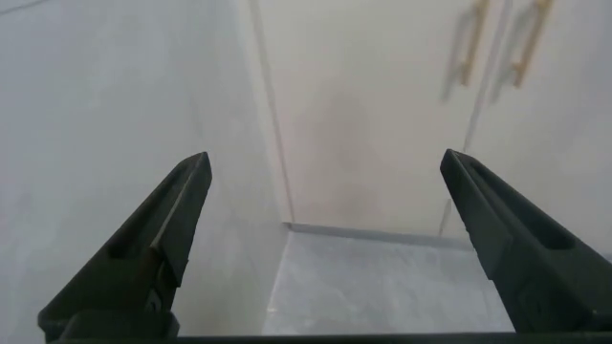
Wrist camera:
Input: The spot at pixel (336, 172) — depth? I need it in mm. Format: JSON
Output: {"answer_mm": 746}
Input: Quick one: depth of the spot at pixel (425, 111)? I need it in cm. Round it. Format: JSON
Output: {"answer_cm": 60}
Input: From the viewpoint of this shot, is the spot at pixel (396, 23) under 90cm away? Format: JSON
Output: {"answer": true}
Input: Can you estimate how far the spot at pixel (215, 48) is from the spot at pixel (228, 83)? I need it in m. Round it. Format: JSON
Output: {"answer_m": 0.06}
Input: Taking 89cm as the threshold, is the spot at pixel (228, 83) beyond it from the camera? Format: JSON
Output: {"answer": false}
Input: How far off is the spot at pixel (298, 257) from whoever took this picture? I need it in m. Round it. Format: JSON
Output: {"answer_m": 0.94}
